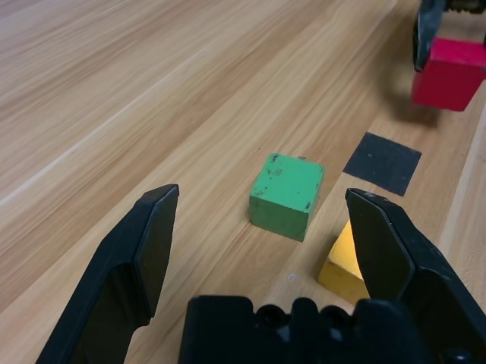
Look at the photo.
[request] gripper aperture needed for the green block?
[reply] Roughly 4.1 cm
[request] Tell me the distance from the viewpoint to the green block.
[reply] Roughly 19.1 cm
